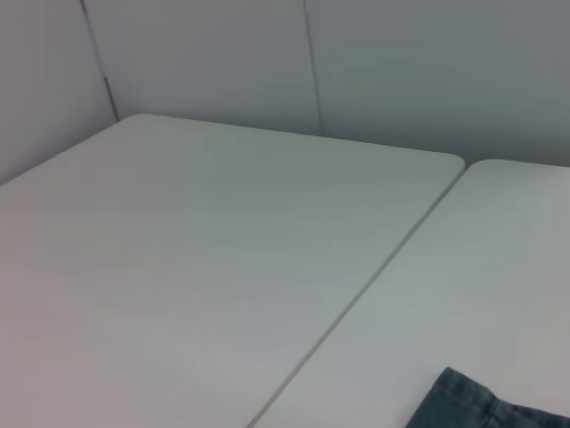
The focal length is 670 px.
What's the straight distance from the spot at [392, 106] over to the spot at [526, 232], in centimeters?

28.4 cm

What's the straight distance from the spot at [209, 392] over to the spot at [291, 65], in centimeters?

51.9 cm

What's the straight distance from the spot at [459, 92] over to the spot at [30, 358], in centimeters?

56.4 cm

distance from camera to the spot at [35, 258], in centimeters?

79.1 cm

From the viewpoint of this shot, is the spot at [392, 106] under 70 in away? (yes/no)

Yes

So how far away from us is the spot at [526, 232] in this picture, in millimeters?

669 mm

